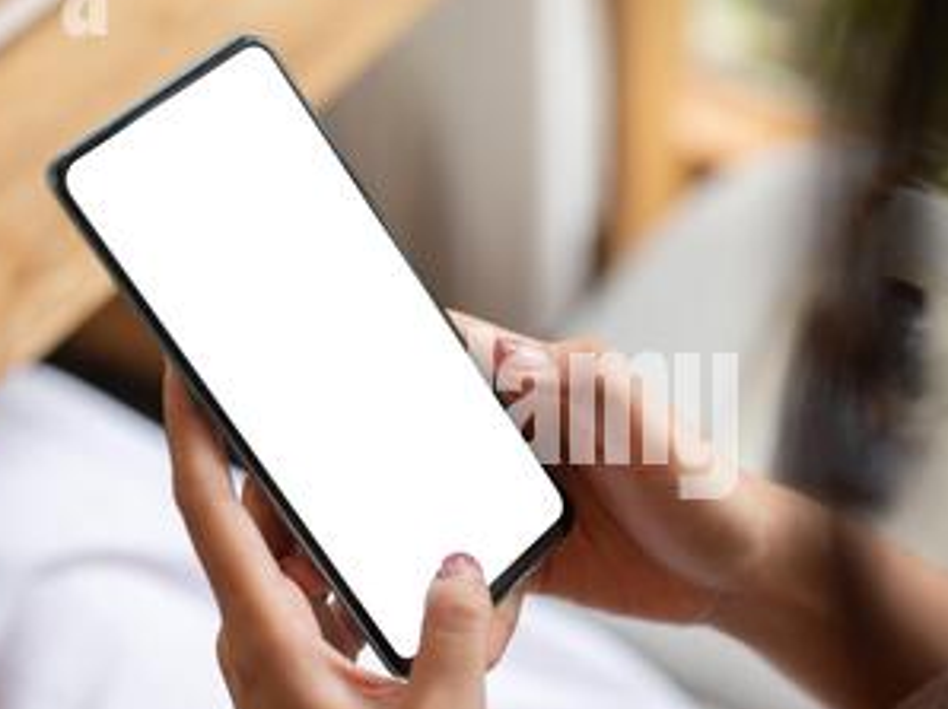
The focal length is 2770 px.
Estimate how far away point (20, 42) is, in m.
0.964
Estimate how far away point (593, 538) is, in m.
0.793
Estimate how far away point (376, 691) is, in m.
0.703
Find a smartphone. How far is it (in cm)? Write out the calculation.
Pixel: (310, 338)
Opposite edges: (151, 96), (494, 592)
Apparent size = sqrt((494 - 151)**2 + (592 - 96)**2) = 603 px
Real size ~ 15.8 cm
Depth = focal length * real size / apparent size = 2770 * 15.8 / 603 = 72.6 cm
